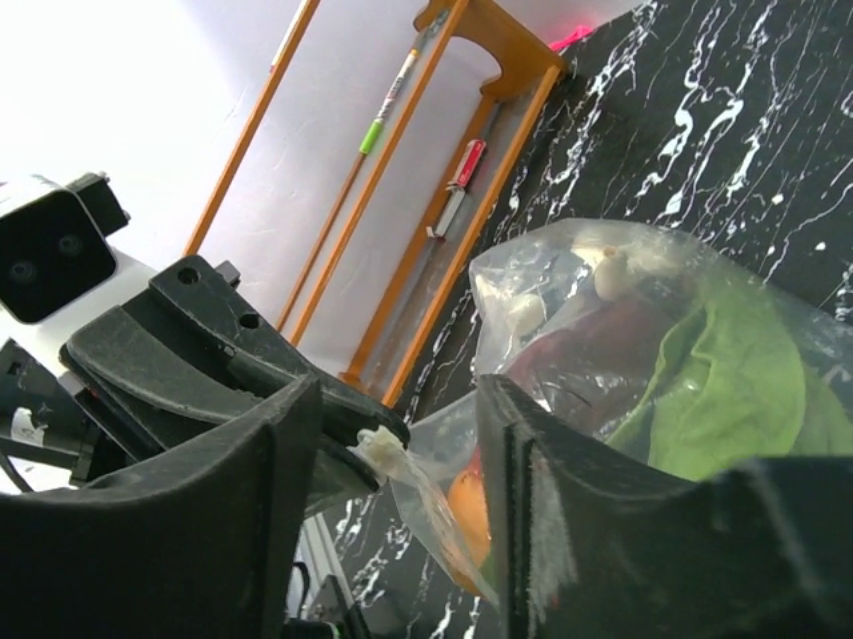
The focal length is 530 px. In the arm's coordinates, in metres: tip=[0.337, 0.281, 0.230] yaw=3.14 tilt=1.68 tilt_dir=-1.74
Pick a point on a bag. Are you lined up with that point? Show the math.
Bag: at (748, 386)
Spot straight below the gripper: (806, 571)
Gap right in the picture ~ 0.039 m, after correcting for the viewing angle (in raw pixels, the point is left of the landing spot)
Gap up in the picture ~ 0.049 m
Picture right, in the arm's axes = (cos(yaw), sin(yaw)) = (cos(3.14), sin(3.14)) = (-1.000, 0.002)
Picture up, in the arm's axes = (-sin(yaw), cos(yaw)) = (-0.002, -1.000)
Move = gap right * picture right + gap up * picture up = 0.039 * (-1.000, 0.002) + 0.049 * (-0.002, -1.000) = (-0.039, -0.049) m
Goal = tip + move = (0.337, 0.281) + (-0.039, -0.049) = (0.298, 0.232) m
Distance to move = sqrt((-0.039)**2 + (-0.049)**2) = 0.063 m
Lined up (within 0.02 m)? 0.063 >= 0.02, so no
